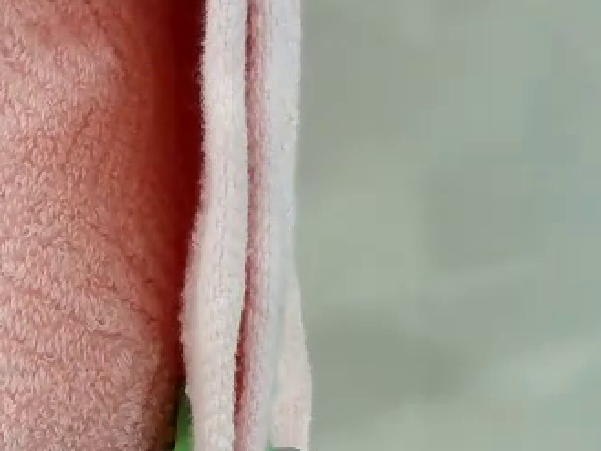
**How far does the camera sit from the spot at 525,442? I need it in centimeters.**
54.4 cm

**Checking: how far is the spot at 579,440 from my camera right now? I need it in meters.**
0.544 m

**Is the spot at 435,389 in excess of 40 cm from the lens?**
yes

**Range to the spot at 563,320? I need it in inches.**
20.5 in

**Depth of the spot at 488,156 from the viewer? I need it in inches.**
19.6 in

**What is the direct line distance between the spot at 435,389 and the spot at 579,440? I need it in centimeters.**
15.3 cm

